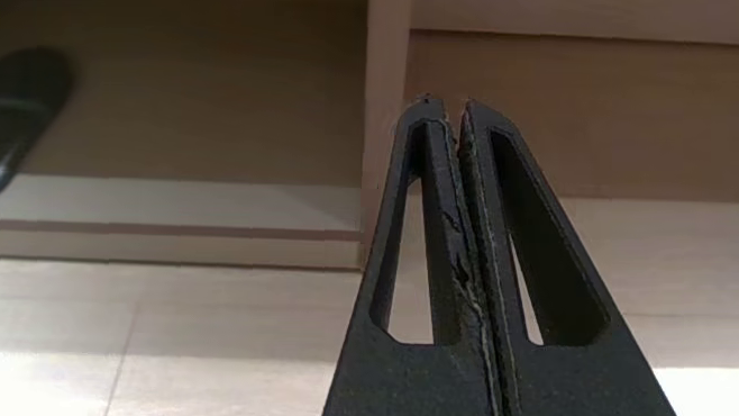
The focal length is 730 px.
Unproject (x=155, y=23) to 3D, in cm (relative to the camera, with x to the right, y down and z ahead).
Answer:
(-32.8, -28.6, 111.2)

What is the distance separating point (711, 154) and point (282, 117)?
2.112 feet

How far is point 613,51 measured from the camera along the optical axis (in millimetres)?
1227

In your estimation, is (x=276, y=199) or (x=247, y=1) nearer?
(x=276, y=199)

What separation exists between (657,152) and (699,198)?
98 mm

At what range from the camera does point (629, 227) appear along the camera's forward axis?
3.215 feet

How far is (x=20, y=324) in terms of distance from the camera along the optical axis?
859 millimetres

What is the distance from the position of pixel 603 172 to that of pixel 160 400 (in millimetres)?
665

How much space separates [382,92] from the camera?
27.77 inches

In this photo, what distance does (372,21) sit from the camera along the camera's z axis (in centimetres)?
65.5

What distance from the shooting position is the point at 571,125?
43.56 inches

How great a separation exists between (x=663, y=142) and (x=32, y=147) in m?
0.89

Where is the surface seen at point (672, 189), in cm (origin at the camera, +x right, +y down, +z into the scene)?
(43.6, -2.7, 102.4)

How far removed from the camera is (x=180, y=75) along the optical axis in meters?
1.04

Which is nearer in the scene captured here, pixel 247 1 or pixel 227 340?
pixel 227 340

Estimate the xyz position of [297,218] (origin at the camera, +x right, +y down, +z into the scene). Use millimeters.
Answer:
(-85, 11, 880)

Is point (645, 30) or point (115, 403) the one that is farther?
point (645, 30)

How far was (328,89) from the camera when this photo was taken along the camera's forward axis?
1.03m

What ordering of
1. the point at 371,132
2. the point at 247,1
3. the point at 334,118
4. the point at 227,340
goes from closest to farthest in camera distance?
1. the point at 371,132
2. the point at 227,340
3. the point at 334,118
4. the point at 247,1

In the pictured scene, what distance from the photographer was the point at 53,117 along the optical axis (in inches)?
38.41

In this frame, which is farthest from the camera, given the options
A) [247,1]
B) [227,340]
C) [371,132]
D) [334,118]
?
[247,1]

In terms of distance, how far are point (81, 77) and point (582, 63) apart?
2.601 feet

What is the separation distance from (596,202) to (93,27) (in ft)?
2.59
